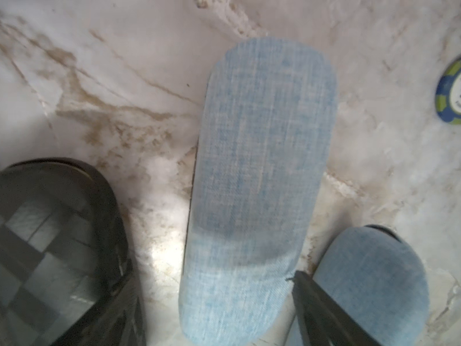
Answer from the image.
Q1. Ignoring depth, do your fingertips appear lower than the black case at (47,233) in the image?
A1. Yes.

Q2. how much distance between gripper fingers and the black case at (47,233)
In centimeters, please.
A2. 8.1 cm.

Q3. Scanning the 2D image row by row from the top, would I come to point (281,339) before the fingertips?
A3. No.

